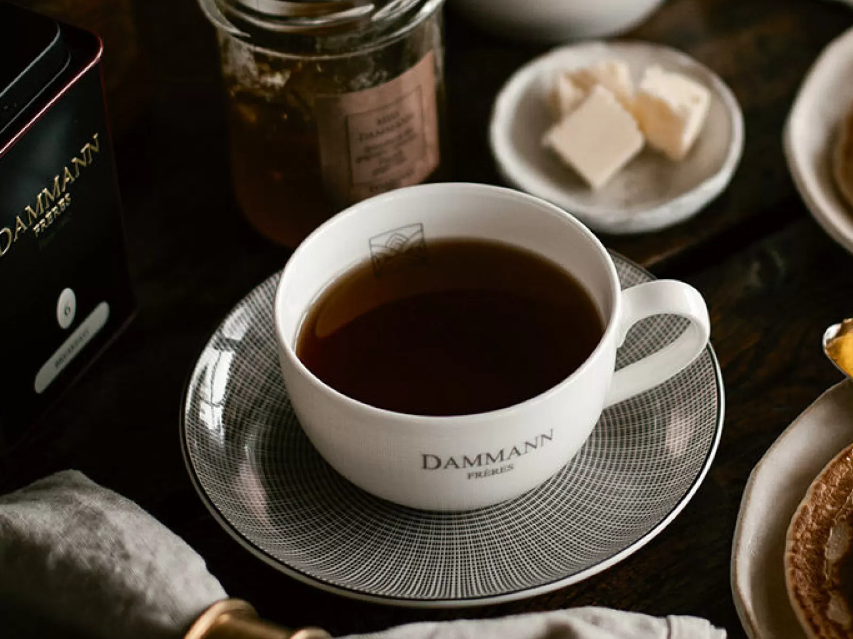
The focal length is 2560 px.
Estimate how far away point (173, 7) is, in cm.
94.4
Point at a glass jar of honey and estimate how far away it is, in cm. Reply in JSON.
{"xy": [328, 42], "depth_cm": 80.7}
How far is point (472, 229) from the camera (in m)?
0.792
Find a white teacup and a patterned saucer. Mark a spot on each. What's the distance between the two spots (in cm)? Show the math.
White teacup: at (488, 434), depth ≈ 72.5 cm
Patterned saucer: at (439, 544), depth ≈ 74.6 cm
Offset across the image ≈ 3.8 cm
Depth offset = 74.6 - 72.5 = 2.1 cm
Distance = sqrt(offset across the image^2 + depth offset^2) = sqrt(3.8^2 + 2.1^2) = 4.3 cm
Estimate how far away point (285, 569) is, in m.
0.733
